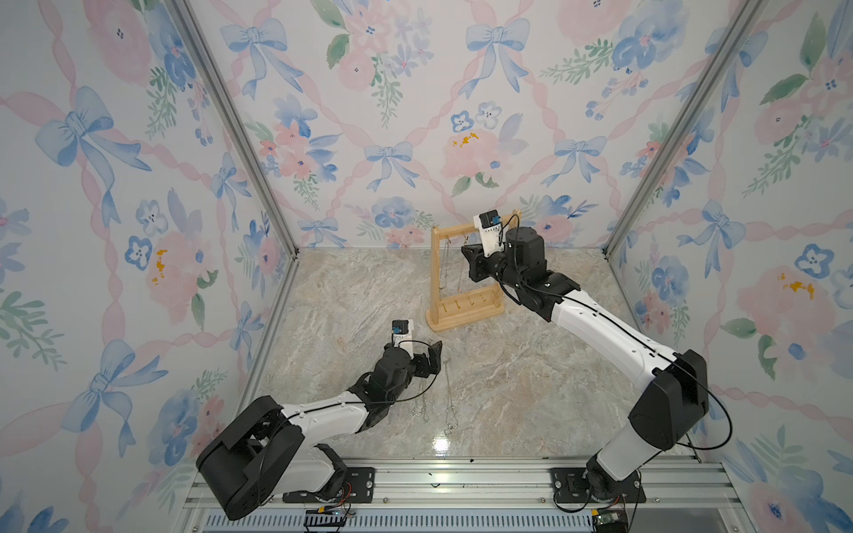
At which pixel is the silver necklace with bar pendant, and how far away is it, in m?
(448, 239), 0.779 m
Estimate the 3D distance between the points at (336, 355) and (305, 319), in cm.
17.4
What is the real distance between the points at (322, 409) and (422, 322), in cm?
52.8
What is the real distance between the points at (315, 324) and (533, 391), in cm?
67.3
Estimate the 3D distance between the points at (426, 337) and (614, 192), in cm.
76.8
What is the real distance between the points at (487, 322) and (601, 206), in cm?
56.4
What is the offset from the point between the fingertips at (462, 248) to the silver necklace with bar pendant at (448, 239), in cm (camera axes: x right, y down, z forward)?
-3.6, -1.9, -2.0
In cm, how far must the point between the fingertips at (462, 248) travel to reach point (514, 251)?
20.6
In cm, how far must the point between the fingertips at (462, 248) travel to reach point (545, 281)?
24.8
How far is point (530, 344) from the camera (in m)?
0.992
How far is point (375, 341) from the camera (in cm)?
99.4
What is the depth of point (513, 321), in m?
1.042
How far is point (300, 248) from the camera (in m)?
1.264
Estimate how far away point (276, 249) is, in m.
1.168
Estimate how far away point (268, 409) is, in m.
0.466
